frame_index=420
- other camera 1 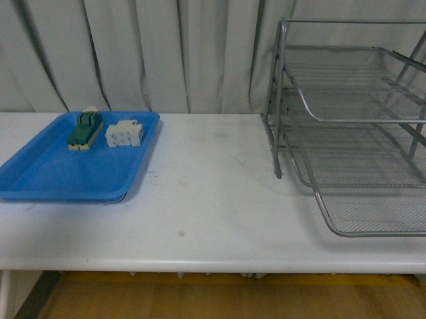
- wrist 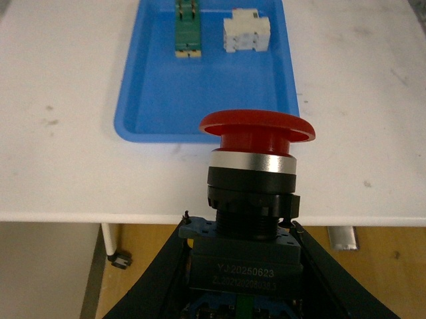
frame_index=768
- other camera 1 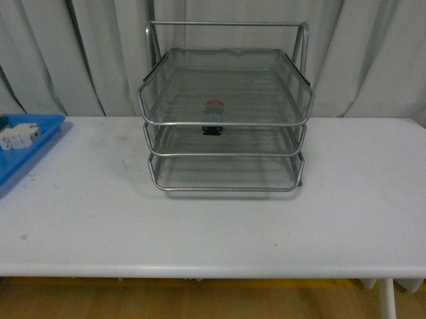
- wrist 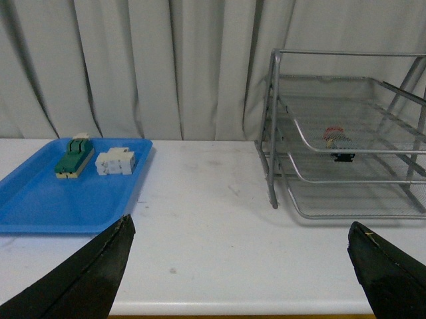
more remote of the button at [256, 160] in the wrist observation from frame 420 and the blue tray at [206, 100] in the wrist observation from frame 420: The blue tray.
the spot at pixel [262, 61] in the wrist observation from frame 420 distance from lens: 18in.
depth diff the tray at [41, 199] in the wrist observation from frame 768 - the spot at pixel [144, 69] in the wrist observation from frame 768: -4in.
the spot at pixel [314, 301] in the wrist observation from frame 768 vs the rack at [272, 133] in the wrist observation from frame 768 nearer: The spot at pixel [314, 301] in the wrist observation from frame 768.
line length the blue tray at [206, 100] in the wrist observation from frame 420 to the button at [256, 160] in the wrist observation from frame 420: 14in.
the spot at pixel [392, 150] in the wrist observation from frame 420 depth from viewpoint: 15in.
